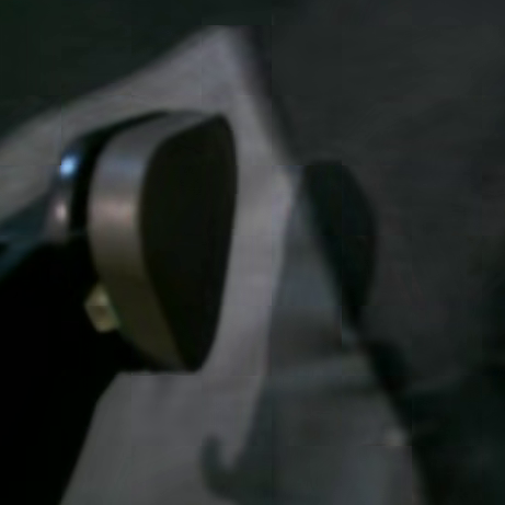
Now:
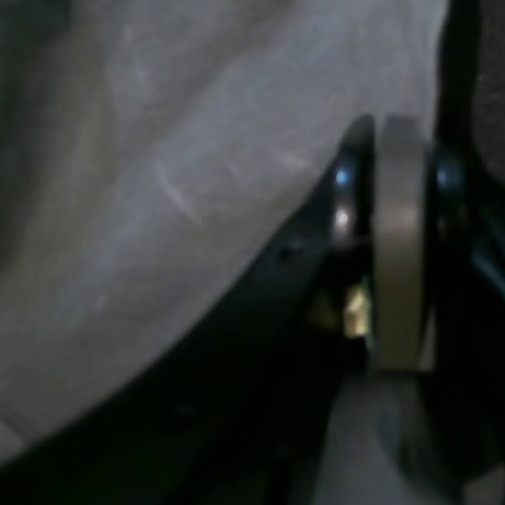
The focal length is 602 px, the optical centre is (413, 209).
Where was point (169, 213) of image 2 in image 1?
hidden
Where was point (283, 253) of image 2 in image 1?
on the gripper
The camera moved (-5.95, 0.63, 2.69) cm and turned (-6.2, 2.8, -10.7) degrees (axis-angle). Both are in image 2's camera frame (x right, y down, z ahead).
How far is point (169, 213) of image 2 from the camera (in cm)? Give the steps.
Same point in image 1: hidden, so can't triangulate
Depth: about 13.1 cm
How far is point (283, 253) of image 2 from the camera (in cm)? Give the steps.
Same point in image 1: it moves with the camera, so can't triangulate
Depth: about 8.4 cm
